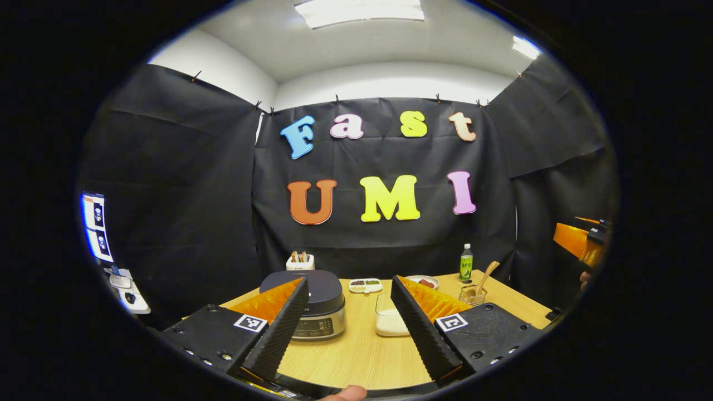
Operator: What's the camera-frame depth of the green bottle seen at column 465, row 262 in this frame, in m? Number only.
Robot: 0.614
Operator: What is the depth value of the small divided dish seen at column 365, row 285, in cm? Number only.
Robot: 72.5
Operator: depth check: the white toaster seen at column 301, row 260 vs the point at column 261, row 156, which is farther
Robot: point at column 261, row 156
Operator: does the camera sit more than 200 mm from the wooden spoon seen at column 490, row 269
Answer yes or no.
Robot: Yes
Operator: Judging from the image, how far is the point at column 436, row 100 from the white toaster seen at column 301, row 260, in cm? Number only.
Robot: 147.2
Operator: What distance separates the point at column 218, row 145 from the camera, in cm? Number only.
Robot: 78.5
